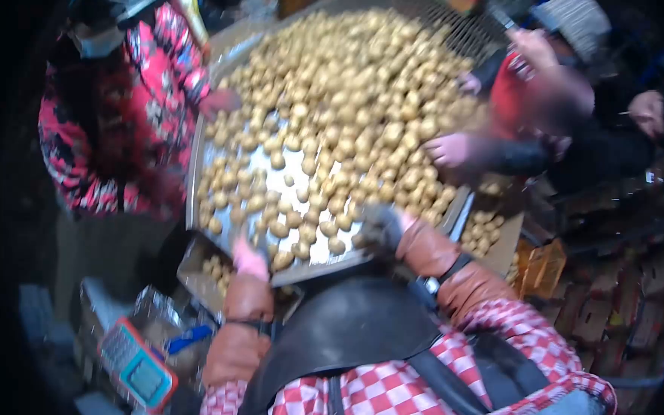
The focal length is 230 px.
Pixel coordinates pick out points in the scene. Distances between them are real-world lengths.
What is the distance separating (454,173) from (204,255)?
3.114 feet

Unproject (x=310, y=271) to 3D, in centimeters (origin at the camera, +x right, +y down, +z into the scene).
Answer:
(-5.6, 16.3, 58.0)

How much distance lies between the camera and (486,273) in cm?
33.6

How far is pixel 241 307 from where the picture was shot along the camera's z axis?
0.41 m

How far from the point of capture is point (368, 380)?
15.3 cm

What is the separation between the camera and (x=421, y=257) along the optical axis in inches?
15.66

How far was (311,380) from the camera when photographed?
167 mm

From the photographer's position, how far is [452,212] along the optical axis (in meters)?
0.62

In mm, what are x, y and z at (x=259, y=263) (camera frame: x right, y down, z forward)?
(-161, 122, 479)

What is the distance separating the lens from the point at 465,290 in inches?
13.17

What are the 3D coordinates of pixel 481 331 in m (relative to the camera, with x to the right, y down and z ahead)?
(0.171, 0.148, 0.200)

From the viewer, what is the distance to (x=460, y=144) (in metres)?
0.55

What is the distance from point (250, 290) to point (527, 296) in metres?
1.09

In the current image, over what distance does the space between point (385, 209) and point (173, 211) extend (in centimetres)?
74.0

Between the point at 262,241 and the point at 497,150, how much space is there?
654mm

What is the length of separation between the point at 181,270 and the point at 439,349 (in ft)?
2.75

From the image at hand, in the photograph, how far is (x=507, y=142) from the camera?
0.47 meters
